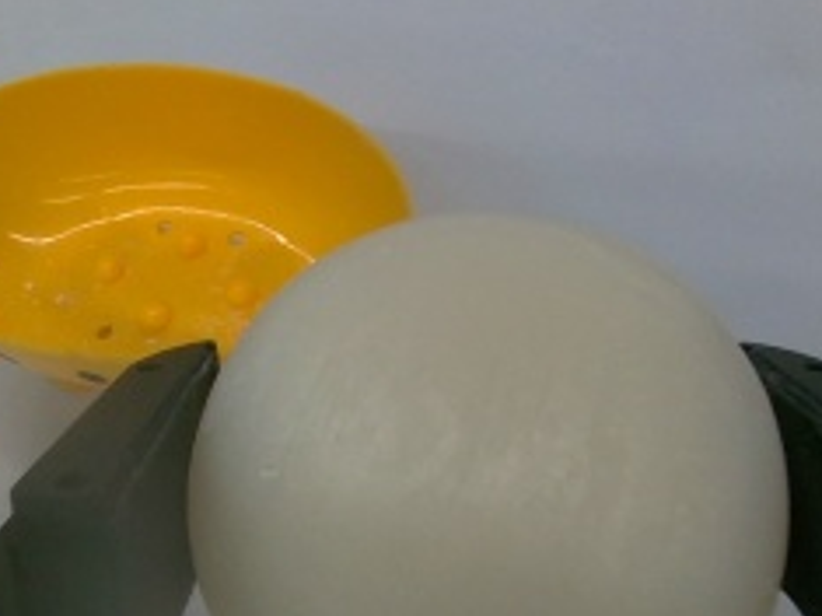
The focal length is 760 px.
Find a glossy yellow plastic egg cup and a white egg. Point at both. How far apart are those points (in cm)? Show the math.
Glossy yellow plastic egg cup: pixel (92, 215), depth ≈ 19.1 cm
White egg: pixel (487, 491), depth ≈ 7.0 cm
Difference across the image ≈ 9.8 cm
Depth difference = 19.1 − 7.0 = 12.1 cm
Distance = √(difference across the image² + depth difference²) = √(9.8² + 12.1²) = 15.6 cm
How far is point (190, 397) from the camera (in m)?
0.085
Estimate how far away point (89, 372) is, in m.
0.136
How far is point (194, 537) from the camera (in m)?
0.081
